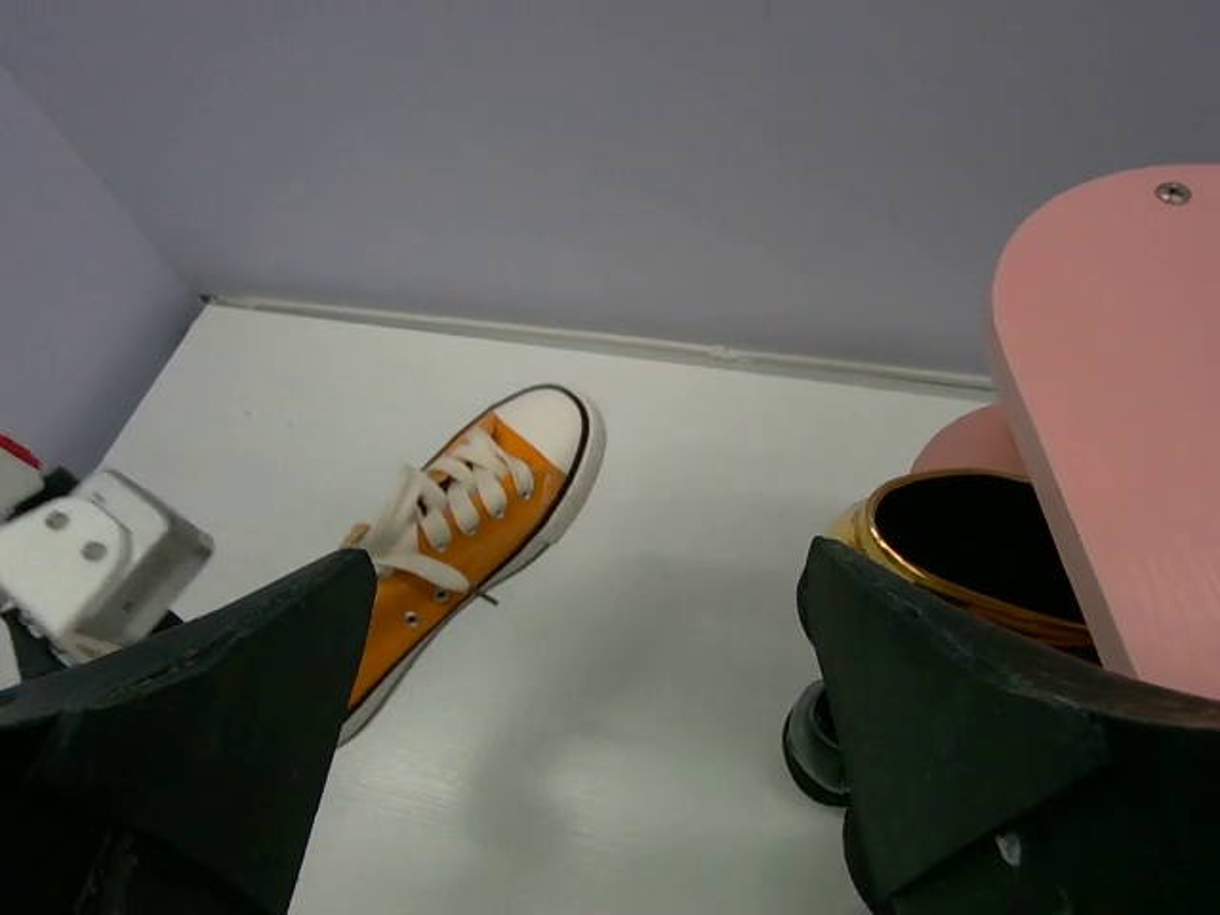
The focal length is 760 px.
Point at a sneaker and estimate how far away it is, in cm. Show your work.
Pixel: (467, 519)
Opposite edges: (393, 494), (485, 590)
Apparent size = sqrt((485 - 393)**2 + (590 - 494)**2) = 133 px
Real size ~ 7.2 cm
Distance = focal length * real size / apparent size = 760 * 7.2 / 133 = 41.1 cm
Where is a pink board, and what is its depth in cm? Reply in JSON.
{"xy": [1108, 277], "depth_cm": 27.9}
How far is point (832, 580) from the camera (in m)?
0.13
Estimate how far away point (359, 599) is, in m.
0.14
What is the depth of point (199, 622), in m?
0.10
